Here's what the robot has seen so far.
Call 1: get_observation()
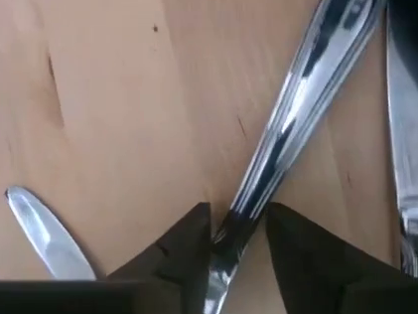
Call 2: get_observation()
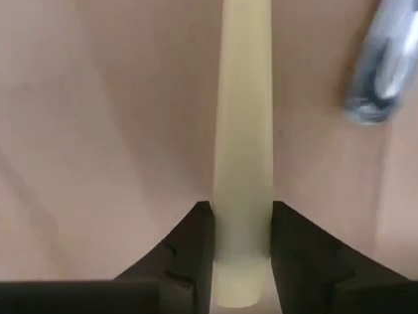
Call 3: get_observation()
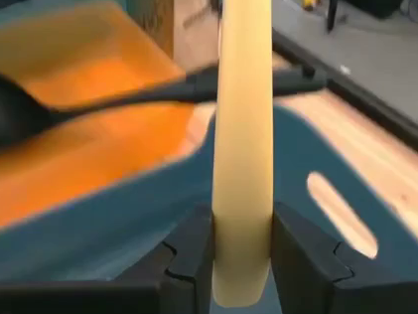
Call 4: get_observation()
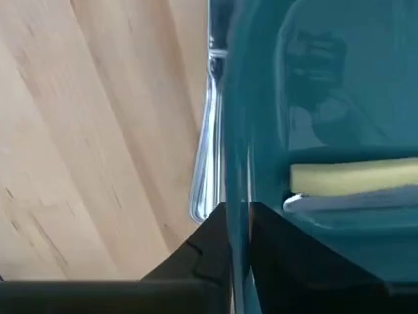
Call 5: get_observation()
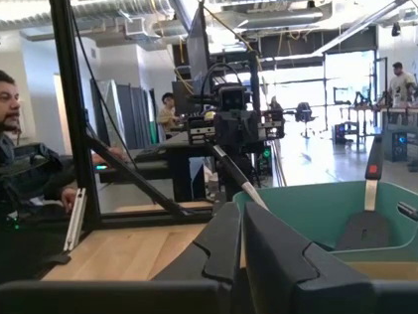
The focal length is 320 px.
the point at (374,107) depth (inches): 183.7
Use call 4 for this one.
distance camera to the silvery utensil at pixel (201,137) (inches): 7.5
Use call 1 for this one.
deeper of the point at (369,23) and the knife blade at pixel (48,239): knife blade at pixel (48,239)
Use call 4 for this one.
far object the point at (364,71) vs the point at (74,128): point at (74,128)
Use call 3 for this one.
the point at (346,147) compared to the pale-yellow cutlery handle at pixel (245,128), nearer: pale-yellow cutlery handle at pixel (245,128)
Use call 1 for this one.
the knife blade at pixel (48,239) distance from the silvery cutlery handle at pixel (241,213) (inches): 2.8
